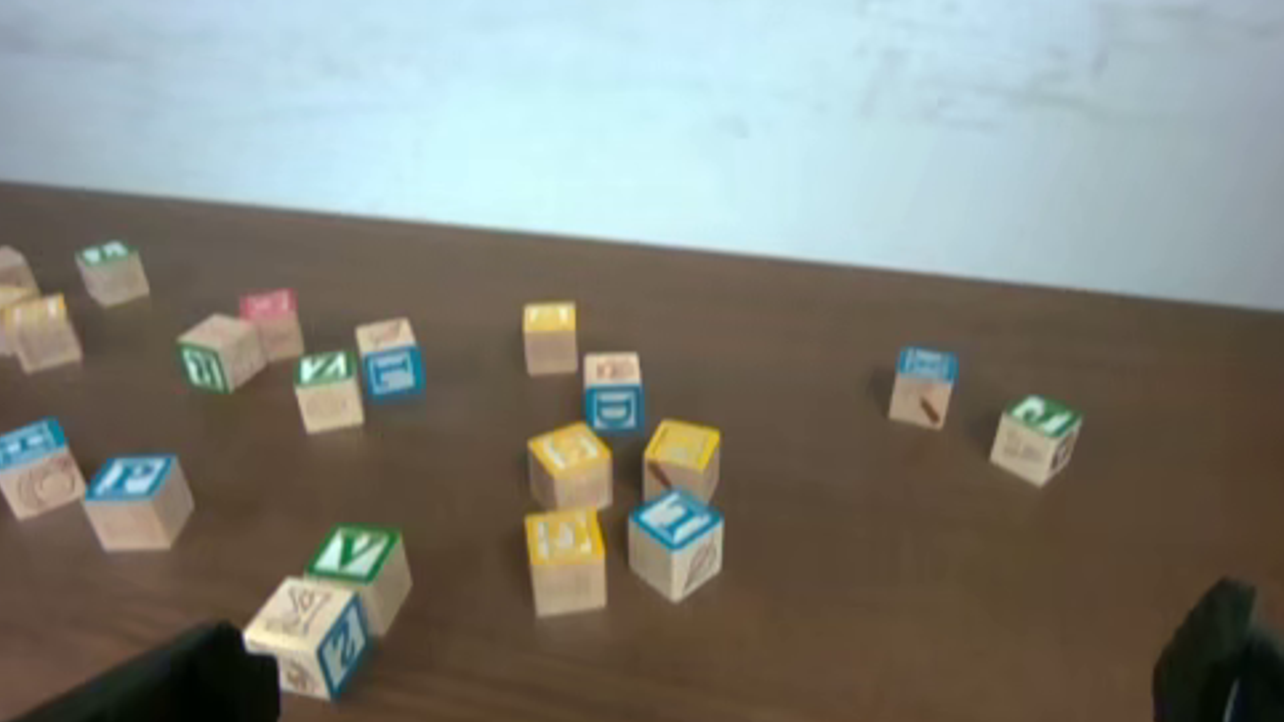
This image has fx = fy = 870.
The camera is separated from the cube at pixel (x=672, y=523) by 15in.
